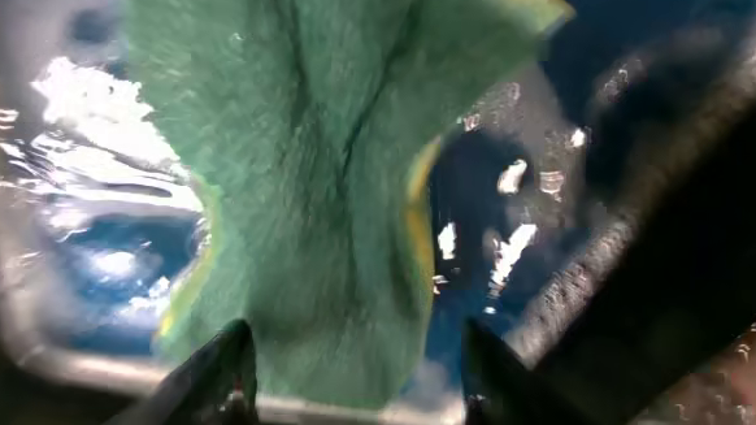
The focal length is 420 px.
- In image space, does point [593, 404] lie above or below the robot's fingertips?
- below
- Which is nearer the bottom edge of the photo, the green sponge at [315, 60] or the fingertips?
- the fingertips
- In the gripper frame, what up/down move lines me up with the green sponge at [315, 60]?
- 0.060 m up
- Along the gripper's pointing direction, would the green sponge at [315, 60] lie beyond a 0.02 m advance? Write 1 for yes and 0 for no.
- 0
